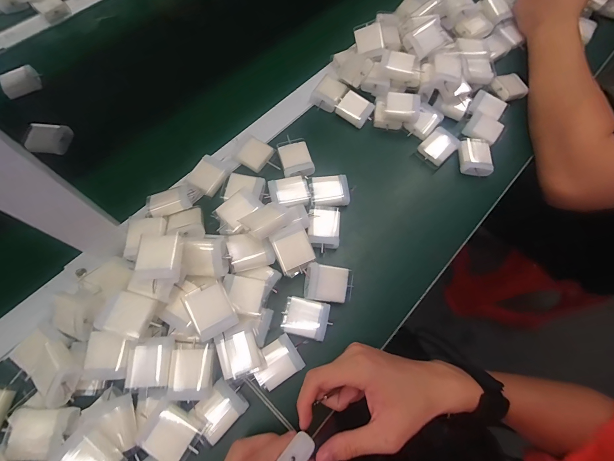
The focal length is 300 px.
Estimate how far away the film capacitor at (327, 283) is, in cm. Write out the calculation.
Endpoints: (305, 279), (350, 287)
Real size ≈ 5.4 cm
Size in the image = √((350 − 305)² + (287 − 279)²) = 46 px
Depth = focal length × real size ÷ size in the image = 300 × 5.4 ÷ 46 = 35.2 cm
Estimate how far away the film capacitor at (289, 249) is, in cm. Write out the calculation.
Endpoints: (282, 228), (302, 271)
Real size ≈ 5.5 cm
Size in the image = √((302 − 282)² + (271 − 228)²) = 47 px
Depth = focal length × real size ÷ size in the image = 300 × 5.5 ÷ 47 = 35.1 cm
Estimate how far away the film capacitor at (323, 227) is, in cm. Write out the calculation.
Endpoints: (323, 207), (323, 248)
Real size ≈ 5.3 cm
Size in the image = 248 − 207 = 41 px
Depth = focal length × real size ÷ size in the image = 300 × 5.3 ÷ 41 = 38.8 cm
